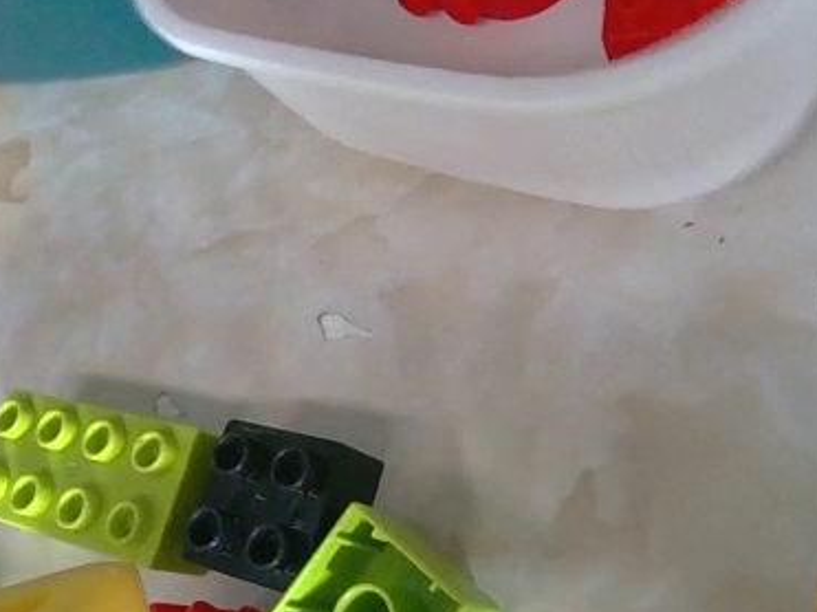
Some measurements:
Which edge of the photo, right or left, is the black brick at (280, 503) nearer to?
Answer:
left
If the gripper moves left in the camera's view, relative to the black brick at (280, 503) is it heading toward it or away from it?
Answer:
toward it
